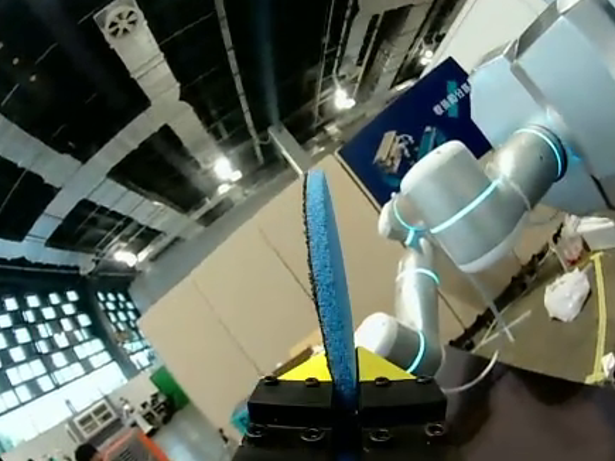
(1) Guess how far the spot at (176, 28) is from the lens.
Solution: Approximately 353.8 cm.
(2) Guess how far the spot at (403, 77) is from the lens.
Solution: Approximately 686.6 cm.
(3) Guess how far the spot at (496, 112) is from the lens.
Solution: Approximately 47.3 cm.
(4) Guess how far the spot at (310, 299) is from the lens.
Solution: Approximately 230.1 cm.
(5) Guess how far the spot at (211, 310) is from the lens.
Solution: Approximately 237.3 cm.
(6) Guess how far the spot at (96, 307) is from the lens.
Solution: Approximately 679.6 cm.
